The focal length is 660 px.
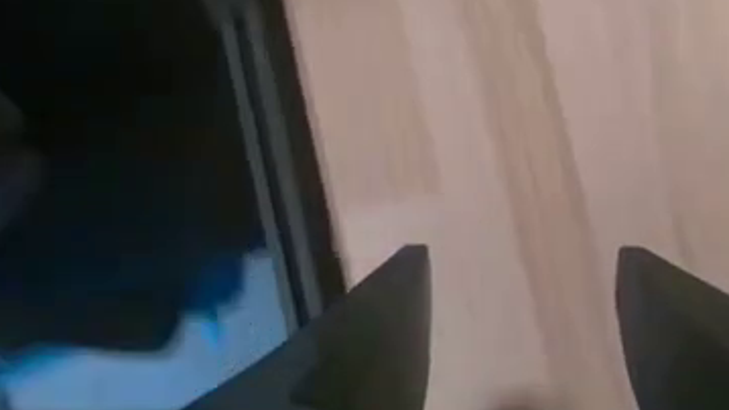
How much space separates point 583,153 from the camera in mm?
207

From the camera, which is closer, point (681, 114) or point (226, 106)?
point (681, 114)

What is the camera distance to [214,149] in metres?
0.307

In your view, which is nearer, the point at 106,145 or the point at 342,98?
the point at 342,98

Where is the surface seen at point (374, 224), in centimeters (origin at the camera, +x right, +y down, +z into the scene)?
(0.5, 0.7, 25.9)

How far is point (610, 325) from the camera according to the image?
8.11 inches

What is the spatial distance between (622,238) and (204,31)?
0.203m

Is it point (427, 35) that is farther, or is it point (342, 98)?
point (342, 98)

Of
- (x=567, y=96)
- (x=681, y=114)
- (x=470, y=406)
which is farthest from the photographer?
(x=470, y=406)

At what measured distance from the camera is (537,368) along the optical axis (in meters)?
0.223

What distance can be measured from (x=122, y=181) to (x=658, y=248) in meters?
0.254

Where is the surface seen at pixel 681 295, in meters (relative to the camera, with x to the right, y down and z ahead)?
(0.040, 0.012, 0.078)

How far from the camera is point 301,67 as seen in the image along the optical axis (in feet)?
0.907

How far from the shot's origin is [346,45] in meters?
0.262

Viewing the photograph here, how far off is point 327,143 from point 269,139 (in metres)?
0.028

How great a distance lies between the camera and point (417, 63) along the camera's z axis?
0.243 m

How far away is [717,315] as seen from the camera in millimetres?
71

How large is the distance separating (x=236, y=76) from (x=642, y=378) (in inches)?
9.33

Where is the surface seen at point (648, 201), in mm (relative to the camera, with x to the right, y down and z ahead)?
(90, -1, 196)

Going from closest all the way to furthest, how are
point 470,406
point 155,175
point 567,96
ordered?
point 567,96 → point 470,406 → point 155,175

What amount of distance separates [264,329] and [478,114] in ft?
0.451

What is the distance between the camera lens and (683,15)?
185mm

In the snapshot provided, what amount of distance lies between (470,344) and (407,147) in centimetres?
7.6
